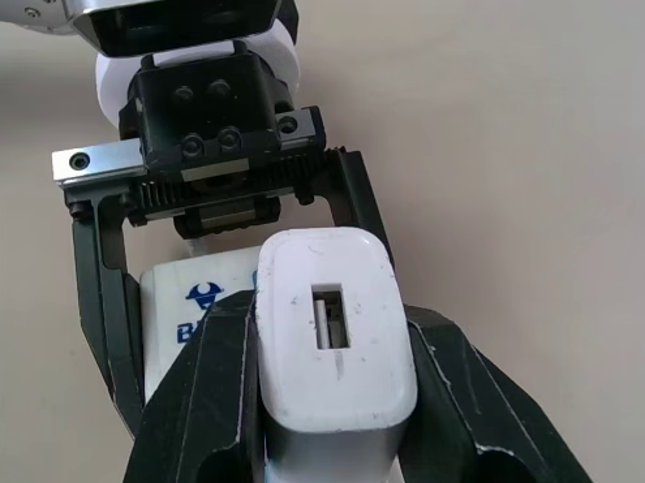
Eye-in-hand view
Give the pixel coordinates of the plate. I can't find the plate in this picture.
Find a white charger and give the pixel. (336, 337)
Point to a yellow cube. I can't answer that: there isn't a yellow cube in the photo.
Of pixel (382, 268) and pixel (142, 31), which one is farther from the camera? pixel (142, 31)
